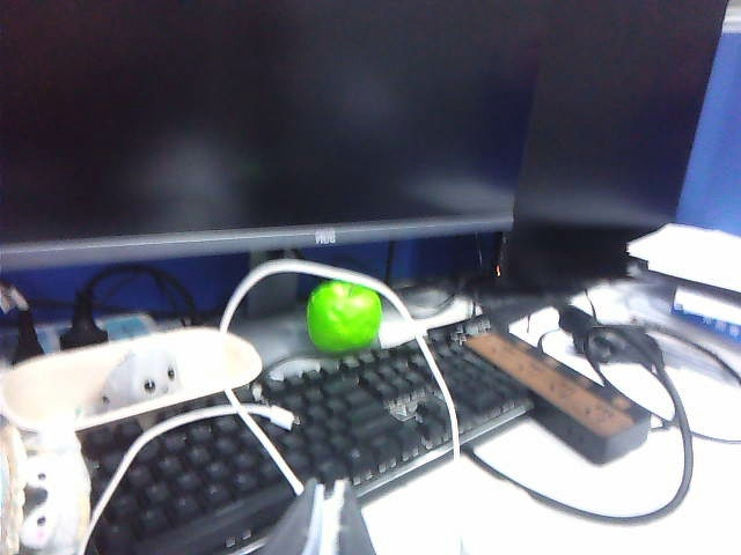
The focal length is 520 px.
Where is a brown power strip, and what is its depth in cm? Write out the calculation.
Pixel: (591, 415)
Endpoints: (475, 337), (635, 447)
Span in the image = √((635 − 475)² + (447 − 337)²) = 194 px
Real span ≈ 19.3 cm
Depth = focal length × real span / span in the image = 520 × 19.3 / 194 = 51.7 cm
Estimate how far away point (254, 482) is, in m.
0.34
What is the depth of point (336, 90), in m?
0.49
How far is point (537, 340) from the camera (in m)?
0.68
